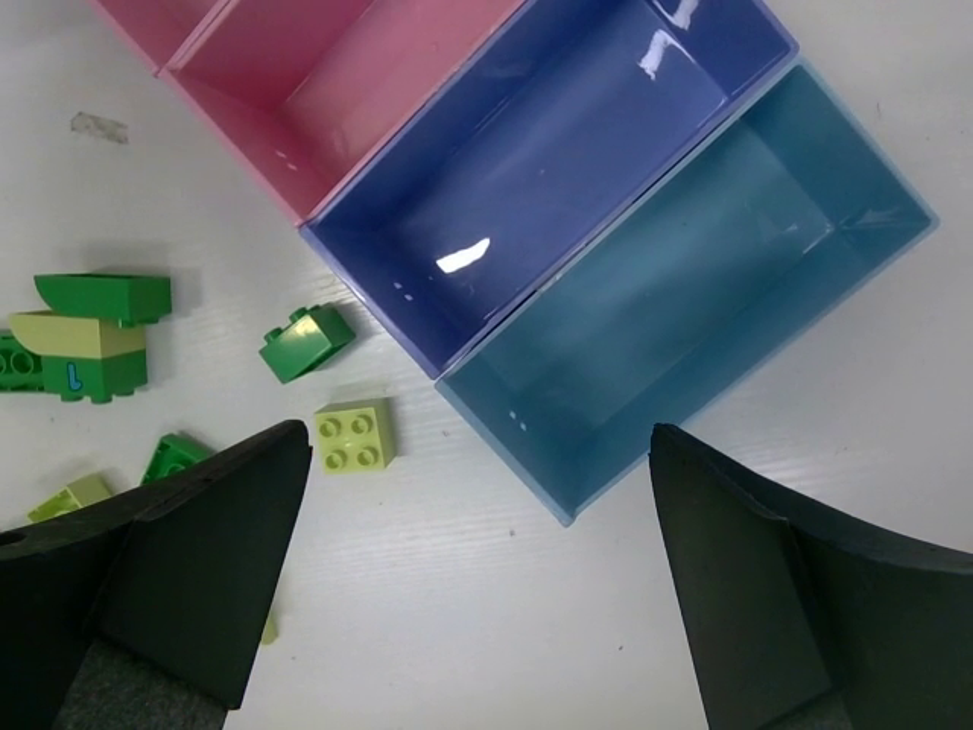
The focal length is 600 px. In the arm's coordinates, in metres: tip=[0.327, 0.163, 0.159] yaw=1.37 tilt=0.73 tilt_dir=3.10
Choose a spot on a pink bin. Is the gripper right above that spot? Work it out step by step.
Pink bin: at (306, 82)
Going straight down, the gripper lands at: (531, 356)
Error right in the picture ≈ -0.105 m
Error up in the picture ≈ 0.127 m
Picture right, in the arm's axes = (cos(yaw), sin(yaw)) = (cos(1.37), sin(1.37)) = (0.199, 0.980)
Picture up, in the arm's axes = (-sin(yaw), cos(yaw)) = (-0.980, 0.199)
Move = error right × picture right + error up × picture up = -0.105 × (0.199, 0.980) + 0.127 × (-0.980, 0.199) = (-0.145, -0.078) m
Target = tip + move = (0.327, 0.163) + (-0.145, -0.078) = (0.182, 0.085) m
Length of the move = √((-0.145)² + (-0.078)²) = 0.165 m
Lined up (within 0.02 m)? 0.165 ≥ 0.02, so no
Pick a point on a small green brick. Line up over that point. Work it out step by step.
Small green brick: at (320, 333)
Going straight down, the gripper lands at: (531, 356)
Error right in the picture ≈ -0.091 m
Error up in the picture ≈ 0.012 m
Picture right, in the arm's axes = (cos(yaw), sin(yaw)) = (cos(1.37), sin(1.37)) = (0.199, 0.980)
Picture up, in the arm's axes = (-sin(yaw), cos(yaw)) = (-0.980, 0.199)
Move = error right × picture right + error up × picture up = -0.091 × (0.199, 0.980) + 0.012 × (-0.980, 0.199) = (-0.030, -0.087) m
Target = tip + move = (0.327, 0.163) + (-0.030, -0.087) = (0.297, 0.076) m
Length of the move = √((-0.030)² + (-0.087)²) = 0.092 m
Lined up to begin with (within 0.02 m)? 0.092 ≥ 0.02, so no
